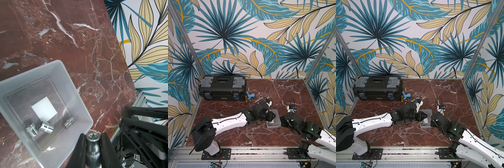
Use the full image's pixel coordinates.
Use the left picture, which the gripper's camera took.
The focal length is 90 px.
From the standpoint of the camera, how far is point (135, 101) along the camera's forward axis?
0.47 meters

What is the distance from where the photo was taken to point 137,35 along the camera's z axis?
0.46 metres

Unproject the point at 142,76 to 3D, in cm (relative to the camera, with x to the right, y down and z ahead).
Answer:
(33.7, -4.2, 50.7)

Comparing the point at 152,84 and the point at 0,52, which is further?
the point at 152,84

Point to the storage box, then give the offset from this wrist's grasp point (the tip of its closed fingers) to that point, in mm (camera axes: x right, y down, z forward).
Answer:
(22, 75), offset (-100, -61, 54)

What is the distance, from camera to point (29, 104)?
0.20 meters

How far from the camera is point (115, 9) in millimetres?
486

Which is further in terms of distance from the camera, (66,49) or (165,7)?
(165,7)

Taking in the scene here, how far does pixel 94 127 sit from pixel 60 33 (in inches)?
11.12

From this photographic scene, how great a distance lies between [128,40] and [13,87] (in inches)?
21.20

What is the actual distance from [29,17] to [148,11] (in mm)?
467

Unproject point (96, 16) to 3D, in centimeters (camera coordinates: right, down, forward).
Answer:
(5.4, -26.9, 39.7)

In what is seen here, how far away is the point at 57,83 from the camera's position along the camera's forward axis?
0.753ft

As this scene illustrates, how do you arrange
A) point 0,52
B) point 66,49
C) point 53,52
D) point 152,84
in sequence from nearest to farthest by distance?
point 0,52 < point 53,52 < point 66,49 < point 152,84

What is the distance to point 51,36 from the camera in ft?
0.86

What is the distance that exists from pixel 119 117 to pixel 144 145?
0.28 m

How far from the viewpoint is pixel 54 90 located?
0.24 m

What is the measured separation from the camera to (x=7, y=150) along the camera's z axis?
17.7 centimetres
